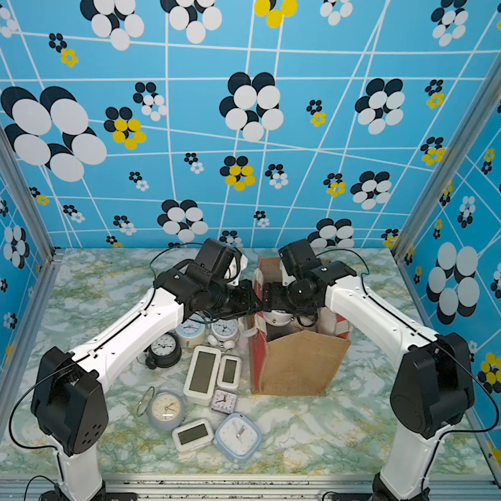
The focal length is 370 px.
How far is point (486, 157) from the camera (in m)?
0.89
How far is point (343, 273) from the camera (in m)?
0.65
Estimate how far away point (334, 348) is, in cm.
76.9
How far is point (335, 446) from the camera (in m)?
0.84
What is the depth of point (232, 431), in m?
0.83
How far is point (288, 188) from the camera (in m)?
1.08
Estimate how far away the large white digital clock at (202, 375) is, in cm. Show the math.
Actual span ≈ 15.1 cm
Endpoints: (197, 405), (208, 345)
Span in pixels = √((208 − 197)² + (405 − 345)²) = 61 px
Depth = focal length × actual span / span in pixels = 370 × 15.1 / 61 = 91.6 cm
